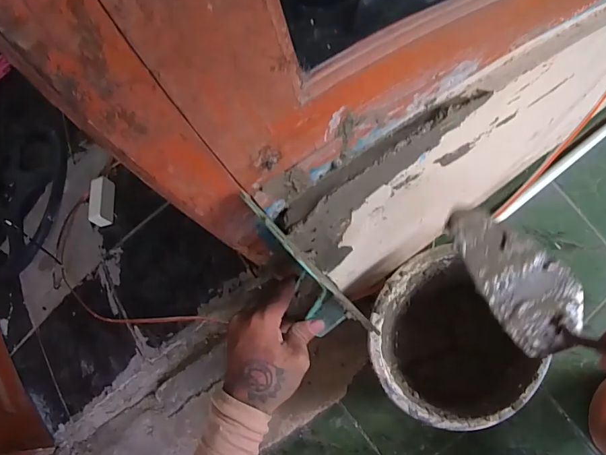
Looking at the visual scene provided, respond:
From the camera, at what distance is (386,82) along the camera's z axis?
276 mm

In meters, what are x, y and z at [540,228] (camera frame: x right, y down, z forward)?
(0.461, 0.002, 0.713)

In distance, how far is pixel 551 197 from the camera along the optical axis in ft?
2.352

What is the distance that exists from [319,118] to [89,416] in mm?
901

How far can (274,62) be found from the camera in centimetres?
20.2

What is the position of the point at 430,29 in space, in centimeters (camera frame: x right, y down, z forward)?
(7.9, -13.4, 24.6)

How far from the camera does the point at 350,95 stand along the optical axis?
26.8 centimetres

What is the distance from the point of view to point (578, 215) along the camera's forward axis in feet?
2.297

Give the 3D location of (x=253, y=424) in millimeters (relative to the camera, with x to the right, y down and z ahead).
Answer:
(-51, 169, 333)

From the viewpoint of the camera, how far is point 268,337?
1.140 feet

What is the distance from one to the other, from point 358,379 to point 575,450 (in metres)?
0.436

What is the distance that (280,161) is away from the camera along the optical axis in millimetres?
283

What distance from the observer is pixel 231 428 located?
327 mm

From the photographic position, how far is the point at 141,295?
0.857m
